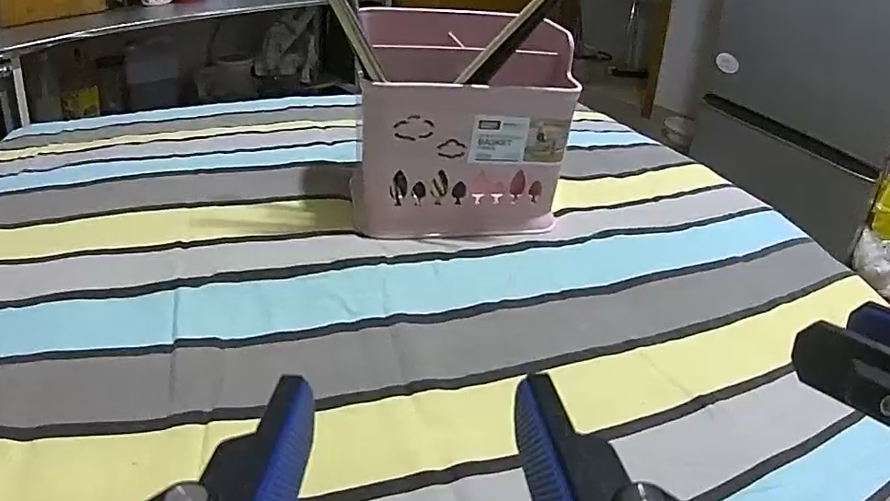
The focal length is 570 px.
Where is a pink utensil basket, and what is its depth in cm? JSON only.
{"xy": [466, 145], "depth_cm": 36.6}
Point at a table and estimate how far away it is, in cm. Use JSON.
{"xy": [144, 274], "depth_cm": 32.3}
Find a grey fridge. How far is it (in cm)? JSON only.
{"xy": [825, 7], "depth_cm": 89.5}
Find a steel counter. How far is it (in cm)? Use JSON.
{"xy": [143, 16], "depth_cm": 117.1}
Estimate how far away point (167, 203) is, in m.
0.40
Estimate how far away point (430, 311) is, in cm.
31.4
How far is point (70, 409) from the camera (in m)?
0.23
